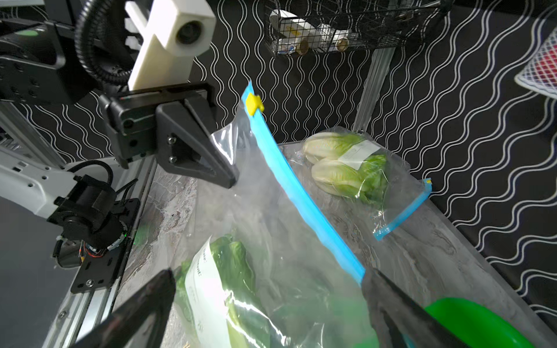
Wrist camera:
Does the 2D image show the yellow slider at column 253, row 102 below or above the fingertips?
The yellow slider at column 253, row 102 appears above the fingertips in the 2D image.
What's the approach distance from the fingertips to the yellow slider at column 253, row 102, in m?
The forward offset of the yellow slider at column 253, row 102 from the gripper's fingertips along the gripper's pointing direction is 0.075 m.
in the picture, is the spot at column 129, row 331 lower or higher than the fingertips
The spot at column 129, row 331 is lower in the picture.
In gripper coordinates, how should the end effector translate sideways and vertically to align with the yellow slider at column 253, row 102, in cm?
The alignment correction needed for the yellow slider at column 253, row 102 in gripper coordinates is 1.3 cm left and 6.7 cm up.
